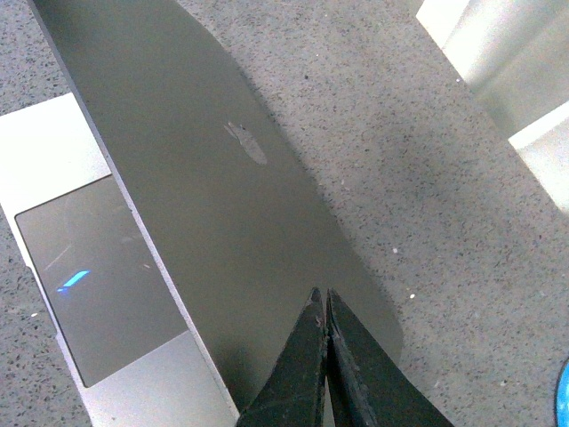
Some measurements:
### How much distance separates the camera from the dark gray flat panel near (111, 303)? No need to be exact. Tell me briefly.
Around 25 cm.

